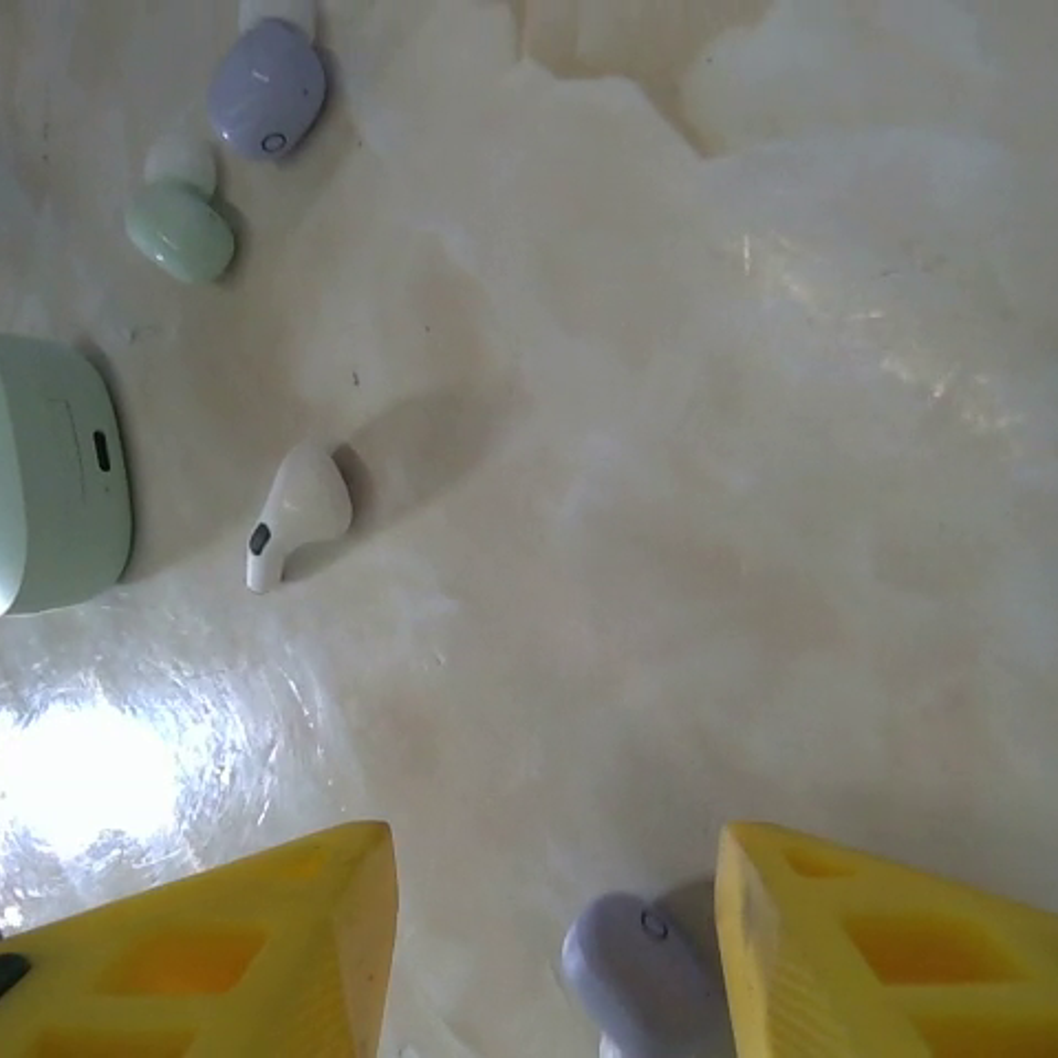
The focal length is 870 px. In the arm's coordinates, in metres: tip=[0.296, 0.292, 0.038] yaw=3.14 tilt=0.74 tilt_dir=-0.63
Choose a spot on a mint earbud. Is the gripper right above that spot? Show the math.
Mint earbud: pixel (181, 230)
Where the gripper would land: (675, 797)
Gap right in the picture ≈ -0.090 m
Gap up in the picture ≈ 0.087 m
Picture right, in the arm's axes = (cos(yaw), sin(yaw)) = (cos(3.14), sin(3.14)) = (-1.000, 0.002)
Picture up, in the arm's axes = (-sin(yaw), cos(yaw)) = (-0.002, -1.000)
Move = gap right × picture right + gap up × picture up = -0.090 × (-1.000, 0.002) + 0.087 × (-0.002, -1.000) = (0.090, -0.087) m
Goal = tip + move = (0.296, 0.292) + (0.090, -0.087) = (0.386, 0.205) m
Length of the move = √(0.090² + (-0.087)²) = 0.125 m
Lined up (within 0.02 m)? 0.125 ≥ 0.02, so no
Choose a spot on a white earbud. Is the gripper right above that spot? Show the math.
White earbud: pixel (298, 514)
Where the gripper would land: (675, 797)
Gap right in the picture ≈ -0.061 m
Gap up in the picture ≈ 0.037 m
Picture right, in the arm's axes = (cos(yaw), sin(yaw)) = (cos(3.14), sin(3.14)) = (-1.000, 0.002)
Picture up, in the arm's axes = (-sin(yaw), cos(yaw)) = (-0.002, -1.000)
Move = gap right × picture right + gap up × picture up = -0.061 × (-1.000, 0.002) + 0.037 × (-0.002, -1.000) = (0.061, -0.037) m
Goal = tip + move = (0.296, 0.292) + (0.061, -0.037) = (0.357, 0.255) m
Length of the move = √(0.061² + (-0.037)²) = 0.071 m
Lined up (within 0.02 m)? 0.071 ≥ 0.02, so no
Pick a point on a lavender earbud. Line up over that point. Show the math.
Lavender earbud: pixel (629, 970)
Where the gripper would land: (675, 797)
Gap right in the picture ≈ -0.002 m
Gap up in the picture ≈ -0.021 m
Picture right, in the arm's axes = (cos(yaw), sin(yaw)) = (cos(3.14), sin(3.14)) = (-1.000, 0.002)
Picture up, in the arm's axes = (-sin(yaw), cos(yaw)) = (-0.002, -1.000)
Move = gap right × picture right + gap up × picture up = -0.002 × (-1.000, 0.002) + (-0.021) × (-0.002, -1.000) = (0.002, 0.021) m
Goal = tip + move = (0.296, 0.292) + (0.002, 0.021) = (0.298, 0.313) m
Length of the move = √(0.002² + 0.021²) = 0.021 m
Lined up already (within 0.02 m)? 0.021 ≥ 0.02, so no
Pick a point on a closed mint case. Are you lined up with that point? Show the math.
Closed mint case: pixel (34, 470)
Where the gripper would land: (675, 797)
Gap right in the picture ≈ -0.127 m
Gap up in the picture ≈ 0.046 m
Picture right, in the arm's axes = (cos(yaw), sin(yaw)) = (cos(3.14), sin(3.14)) = (-1.000, 0.002)
Picture up, in the arm's axes = (-sin(yaw), cos(yaw)) = (-0.002, -1.000)
Move = gap right × picture right + gap up × picture up = -0.127 × (-1.000, 0.002) + 0.046 × (-0.002, -1.000) = (0.127, -0.046) m
Goal = tip + move = (0.296, 0.292) + (0.127, -0.046) = (0.423, 0.246) m
Length of the move = √(0.127² + (-0.046)²) = 0.135 m
Lined up (within 0.02 m)? 0.135 ≥ 0.02, so no
